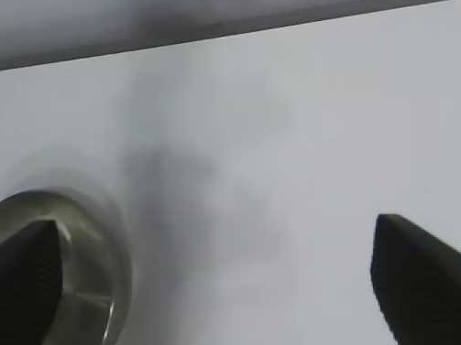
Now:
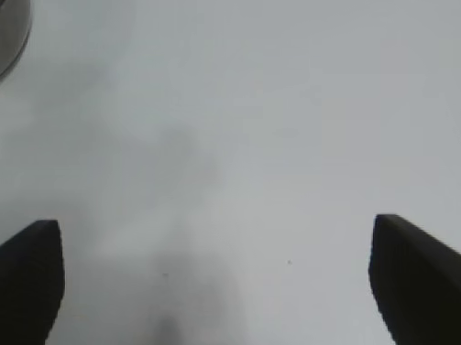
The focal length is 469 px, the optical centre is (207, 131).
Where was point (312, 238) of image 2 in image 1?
out of view
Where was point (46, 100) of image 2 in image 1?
out of view
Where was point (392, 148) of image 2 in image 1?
out of view
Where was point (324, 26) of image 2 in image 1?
out of view
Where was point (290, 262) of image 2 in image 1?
out of view
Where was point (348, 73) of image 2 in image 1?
out of view
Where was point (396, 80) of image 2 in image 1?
out of view
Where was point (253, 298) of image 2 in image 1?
out of view
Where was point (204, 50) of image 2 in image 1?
out of view
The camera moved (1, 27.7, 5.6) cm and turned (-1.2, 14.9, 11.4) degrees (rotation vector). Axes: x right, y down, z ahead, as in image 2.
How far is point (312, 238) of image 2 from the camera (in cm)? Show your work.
Same point in image 1: out of view, so can't triangulate
Depth ≈ 32.2 cm
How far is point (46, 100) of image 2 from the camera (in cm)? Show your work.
Same point in image 1: out of view, so can't triangulate
Depth ≈ 38.6 cm
